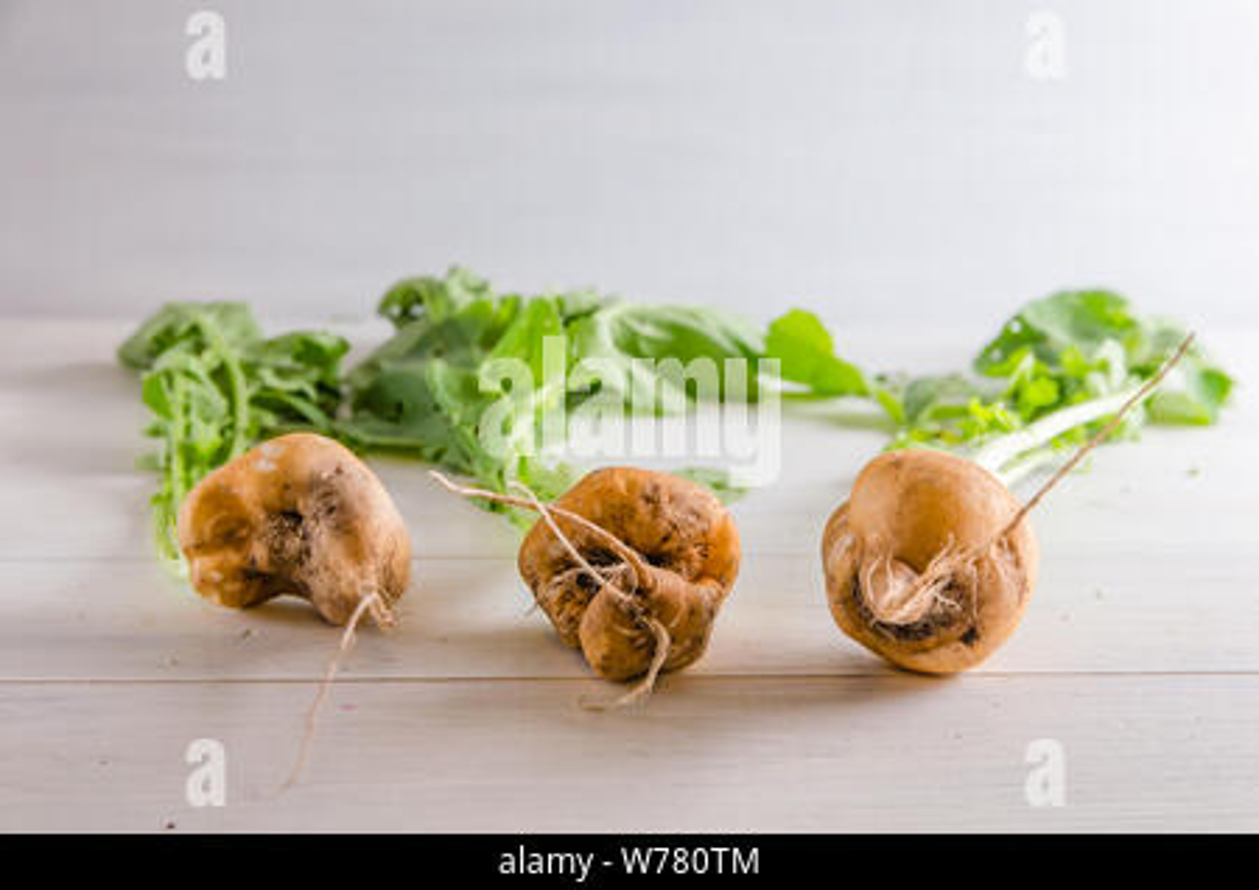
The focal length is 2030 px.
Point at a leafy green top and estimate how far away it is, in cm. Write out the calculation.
Position in the image: (222, 393)
Endpoints: (152, 457), (331, 334)
Apparent size = sqrt((331 - 152)^2 + (457 - 334)^2) = 217 px
Physical size: about 8.1 cm
Depth = focal length * physical size / apparent size = 2030 * 8.1 / 217 = 75.8 cm
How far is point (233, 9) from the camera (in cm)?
99.0
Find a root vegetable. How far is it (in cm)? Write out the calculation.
Position in the image: (944, 549)
Endpoints: (849, 633), (1190, 337)
Apparent size = sqrt((1190 - 849)^2 + (633 - 337)^2) = 452 px
Physical size: about 12.3 cm
Depth = focal length * physical size / apparent size = 2030 * 12.3 / 452 = 55.2 cm
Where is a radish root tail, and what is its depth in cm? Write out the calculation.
Position in the image: (334, 670)
Endpoints: (281, 787), (379, 591)
Apparent size = sqrt((379 - 281)^2 + (787 - 591)^2) = 219 px
Physical size: about 6.3 cm
Depth = focal length * physical size / apparent size = 2030 * 6.3 / 219 = 58.4 cm
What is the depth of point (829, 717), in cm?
54.9
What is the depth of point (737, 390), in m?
0.83
